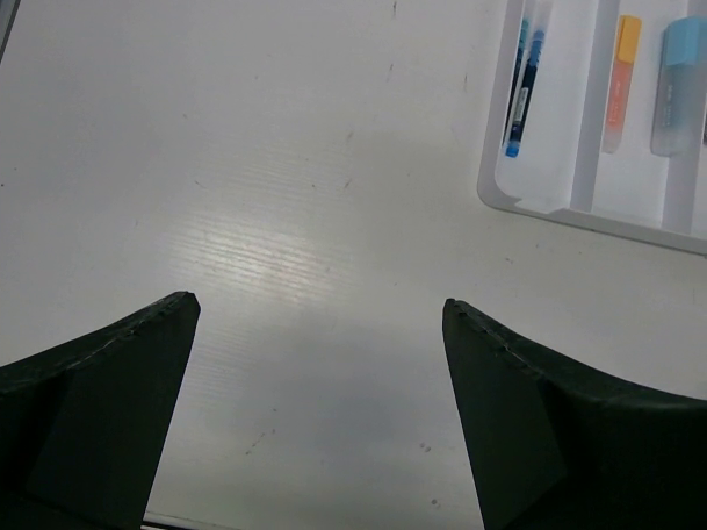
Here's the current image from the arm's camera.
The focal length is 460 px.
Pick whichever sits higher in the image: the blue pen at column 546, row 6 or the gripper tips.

the blue pen at column 546, row 6

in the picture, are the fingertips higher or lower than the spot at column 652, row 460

higher

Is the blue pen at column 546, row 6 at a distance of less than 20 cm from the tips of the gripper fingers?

no

